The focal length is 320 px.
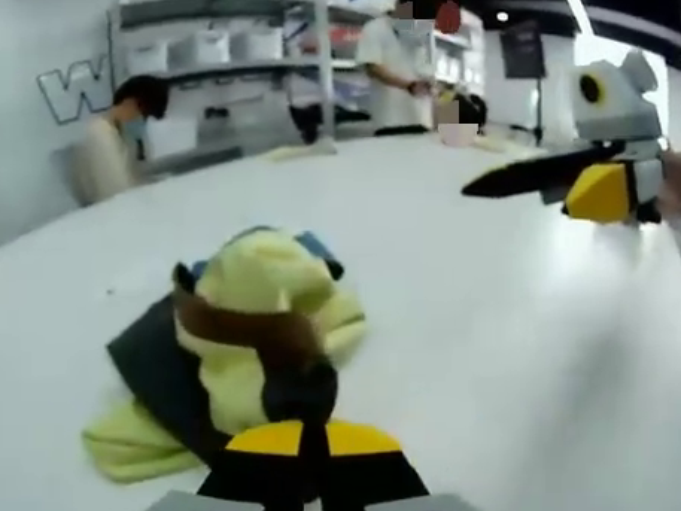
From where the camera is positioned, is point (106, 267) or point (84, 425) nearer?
point (84, 425)

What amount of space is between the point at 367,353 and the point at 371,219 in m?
0.269

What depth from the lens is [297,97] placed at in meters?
2.708

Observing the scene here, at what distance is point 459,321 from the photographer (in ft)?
0.850

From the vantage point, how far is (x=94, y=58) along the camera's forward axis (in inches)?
58.28

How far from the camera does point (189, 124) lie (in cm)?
193.9

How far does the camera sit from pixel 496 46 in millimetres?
4022

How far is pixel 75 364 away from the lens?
19.9 cm

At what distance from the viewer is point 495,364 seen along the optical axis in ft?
0.695

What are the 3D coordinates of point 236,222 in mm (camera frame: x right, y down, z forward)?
(-161, -53, 473)

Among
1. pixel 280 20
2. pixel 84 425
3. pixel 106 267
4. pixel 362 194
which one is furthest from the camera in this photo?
pixel 280 20

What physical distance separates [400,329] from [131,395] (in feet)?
0.719

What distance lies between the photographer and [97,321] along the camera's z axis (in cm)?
25.6

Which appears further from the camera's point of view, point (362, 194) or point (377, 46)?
point (377, 46)

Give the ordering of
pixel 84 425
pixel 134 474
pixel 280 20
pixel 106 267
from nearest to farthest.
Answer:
pixel 134 474, pixel 84 425, pixel 106 267, pixel 280 20

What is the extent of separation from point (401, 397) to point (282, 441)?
128 mm

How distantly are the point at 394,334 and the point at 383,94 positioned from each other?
5.090 ft

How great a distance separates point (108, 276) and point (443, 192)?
58.1 cm

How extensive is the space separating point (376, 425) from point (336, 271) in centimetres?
12.6

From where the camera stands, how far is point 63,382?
0.586ft

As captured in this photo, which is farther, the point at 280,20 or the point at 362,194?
the point at 280,20

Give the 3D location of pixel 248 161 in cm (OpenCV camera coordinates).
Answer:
(-28.2, -29.6, 93.1)

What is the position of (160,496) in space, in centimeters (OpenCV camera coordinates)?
(-9.9, 13.5, 11.8)
